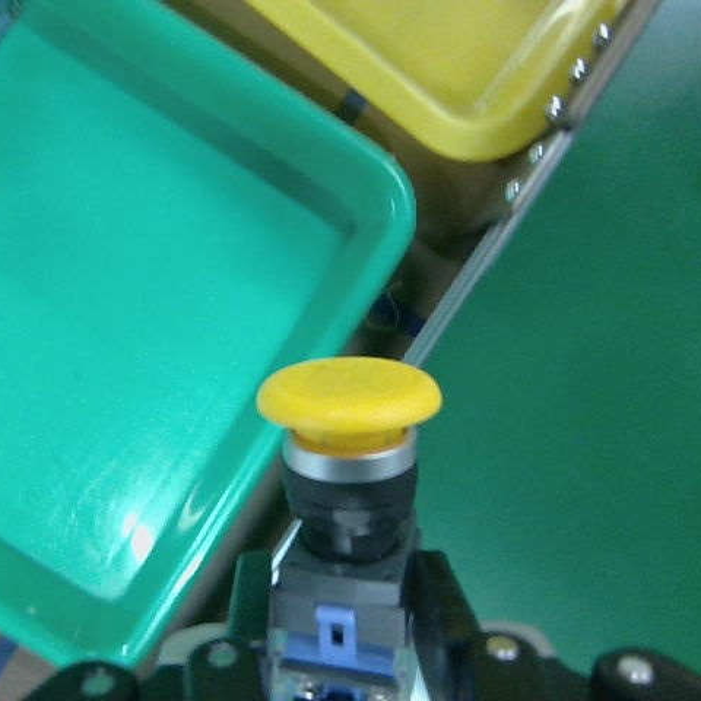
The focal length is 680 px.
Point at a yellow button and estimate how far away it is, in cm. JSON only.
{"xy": [343, 405], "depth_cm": 13.0}
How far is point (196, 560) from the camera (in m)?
0.296
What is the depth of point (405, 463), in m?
0.134
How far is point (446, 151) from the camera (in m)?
0.287
